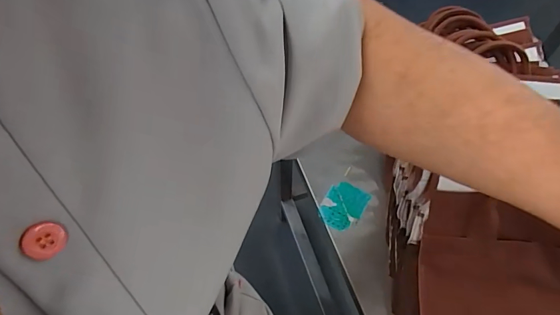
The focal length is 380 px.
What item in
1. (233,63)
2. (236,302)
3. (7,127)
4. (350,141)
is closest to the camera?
(7,127)

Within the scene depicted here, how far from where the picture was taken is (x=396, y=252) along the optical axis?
1.773 feet

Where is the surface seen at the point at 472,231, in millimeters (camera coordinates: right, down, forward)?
(245, 94, 484)

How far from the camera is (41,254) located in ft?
0.489

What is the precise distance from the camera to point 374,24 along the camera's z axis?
0.795 ft

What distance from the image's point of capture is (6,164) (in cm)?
13.4

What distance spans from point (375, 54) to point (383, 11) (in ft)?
0.114

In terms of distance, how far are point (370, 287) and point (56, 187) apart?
1.589 ft

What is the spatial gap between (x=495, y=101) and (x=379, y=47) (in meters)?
0.074

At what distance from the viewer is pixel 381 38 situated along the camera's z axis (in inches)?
9.41

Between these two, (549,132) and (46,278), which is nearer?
(46,278)

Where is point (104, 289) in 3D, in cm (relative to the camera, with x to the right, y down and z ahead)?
(-7.5, 5.6, 16.1)

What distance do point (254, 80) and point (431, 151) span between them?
12.9 cm

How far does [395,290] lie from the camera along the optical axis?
517 mm

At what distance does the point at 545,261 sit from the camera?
1.558 ft

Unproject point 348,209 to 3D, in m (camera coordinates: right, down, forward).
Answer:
(0.106, 0.081, 0.588)

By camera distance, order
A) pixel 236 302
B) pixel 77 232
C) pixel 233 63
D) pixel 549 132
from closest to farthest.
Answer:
pixel 77 232, pixel 233 63, pixel 549 132, pixel 236 302

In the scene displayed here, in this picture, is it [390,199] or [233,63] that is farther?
[390,199]

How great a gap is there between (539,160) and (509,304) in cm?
36.0

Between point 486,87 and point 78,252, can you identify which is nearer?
point 78,252

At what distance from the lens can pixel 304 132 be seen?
0.236 meters

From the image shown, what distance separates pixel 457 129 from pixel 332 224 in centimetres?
36.7

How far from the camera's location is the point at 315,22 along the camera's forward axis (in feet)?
0.740
